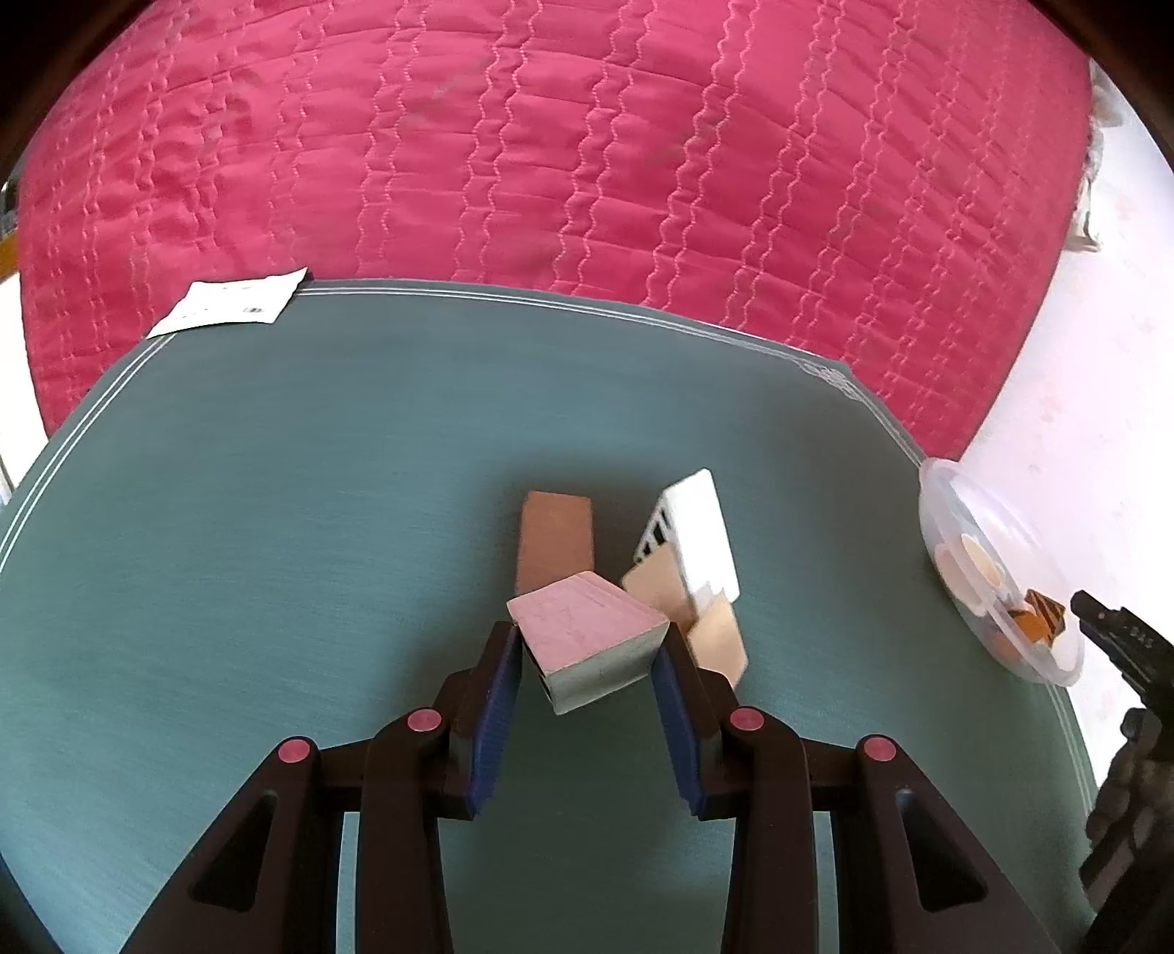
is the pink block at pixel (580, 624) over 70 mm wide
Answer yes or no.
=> No.
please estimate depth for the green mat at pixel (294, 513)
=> 168 mm.
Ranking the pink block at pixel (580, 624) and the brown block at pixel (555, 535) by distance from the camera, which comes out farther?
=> The brown block.
